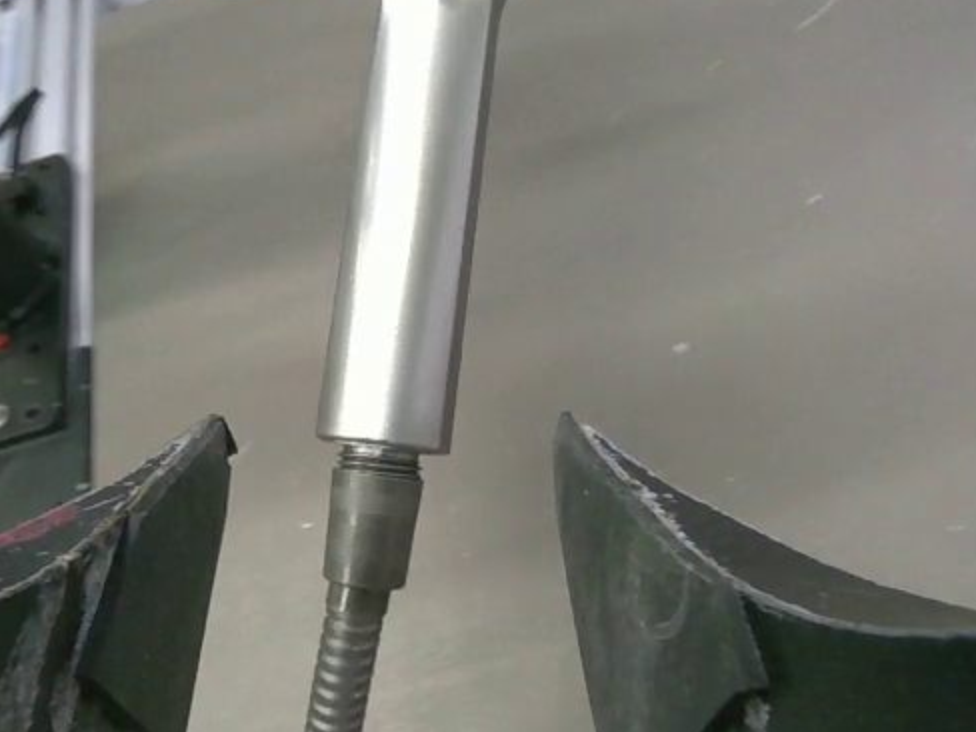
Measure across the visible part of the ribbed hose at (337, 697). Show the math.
Actual span ≈ 1.2 cm
Edges: (312, 693), (367, 703)
Span in pixels = √((367 − 312)² + (703 − 693)²) = 56 px
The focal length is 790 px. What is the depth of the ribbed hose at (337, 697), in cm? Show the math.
Depth = focal length × actual span ÷ span in pixels = 790 × 1.2 ÷ 56 = 16.9 cm
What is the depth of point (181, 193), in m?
0.472
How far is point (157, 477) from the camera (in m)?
0.111
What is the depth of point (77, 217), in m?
0.476
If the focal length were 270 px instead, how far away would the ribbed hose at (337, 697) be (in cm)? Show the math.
Depth = focal length × actual span ÷ span in pixels = 270 × 1.2 ÷ 56 = 5.8 cm
